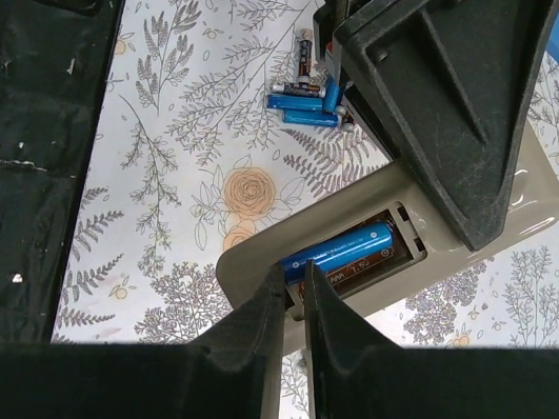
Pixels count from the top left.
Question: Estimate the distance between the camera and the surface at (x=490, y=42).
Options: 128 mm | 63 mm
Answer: 128 mm

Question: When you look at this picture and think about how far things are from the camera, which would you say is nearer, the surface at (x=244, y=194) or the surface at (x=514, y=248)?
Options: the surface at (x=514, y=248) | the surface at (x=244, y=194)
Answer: the surface at (x=244, y=194)

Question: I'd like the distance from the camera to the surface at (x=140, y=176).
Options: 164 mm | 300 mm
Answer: 300 mm

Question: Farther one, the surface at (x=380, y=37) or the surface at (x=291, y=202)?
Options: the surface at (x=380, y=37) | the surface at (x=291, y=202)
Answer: the surface at (x=291, y=202)

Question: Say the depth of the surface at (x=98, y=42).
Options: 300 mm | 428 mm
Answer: 300 mm

